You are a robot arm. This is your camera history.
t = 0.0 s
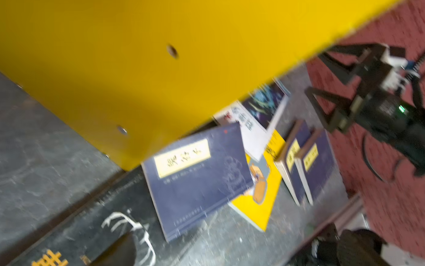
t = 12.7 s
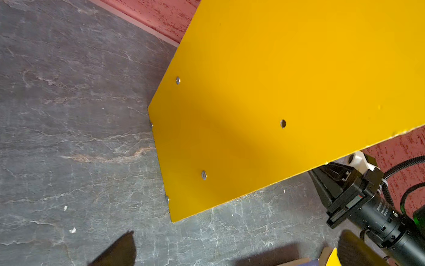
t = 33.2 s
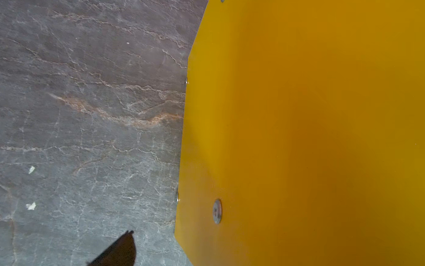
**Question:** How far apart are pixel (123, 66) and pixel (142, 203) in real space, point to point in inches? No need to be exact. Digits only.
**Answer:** 6

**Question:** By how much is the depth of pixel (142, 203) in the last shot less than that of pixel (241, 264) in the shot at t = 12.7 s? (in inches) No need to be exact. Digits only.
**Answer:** 6

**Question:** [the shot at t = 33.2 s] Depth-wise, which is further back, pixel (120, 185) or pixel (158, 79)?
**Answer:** pixel (158, 79)

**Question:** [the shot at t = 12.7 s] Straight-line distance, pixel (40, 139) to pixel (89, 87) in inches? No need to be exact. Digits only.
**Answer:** 4

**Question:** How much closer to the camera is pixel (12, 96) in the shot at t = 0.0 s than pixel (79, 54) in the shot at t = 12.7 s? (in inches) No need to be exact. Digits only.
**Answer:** 4

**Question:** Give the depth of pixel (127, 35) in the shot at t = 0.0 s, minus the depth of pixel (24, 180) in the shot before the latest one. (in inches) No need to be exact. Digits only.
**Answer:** -7

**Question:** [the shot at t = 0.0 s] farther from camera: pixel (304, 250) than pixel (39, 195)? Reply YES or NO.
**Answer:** YES

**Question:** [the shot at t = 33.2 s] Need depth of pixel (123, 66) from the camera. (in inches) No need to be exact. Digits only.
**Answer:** 10

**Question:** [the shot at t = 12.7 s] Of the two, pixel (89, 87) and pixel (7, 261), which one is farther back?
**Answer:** pixel (89, 87)

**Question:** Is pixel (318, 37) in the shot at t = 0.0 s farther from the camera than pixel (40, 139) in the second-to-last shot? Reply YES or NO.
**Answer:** NO

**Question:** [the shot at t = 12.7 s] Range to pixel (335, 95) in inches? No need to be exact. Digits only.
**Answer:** 5

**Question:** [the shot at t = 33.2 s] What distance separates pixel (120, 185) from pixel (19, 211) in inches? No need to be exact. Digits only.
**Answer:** 3

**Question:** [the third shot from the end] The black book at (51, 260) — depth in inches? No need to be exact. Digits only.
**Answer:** 10

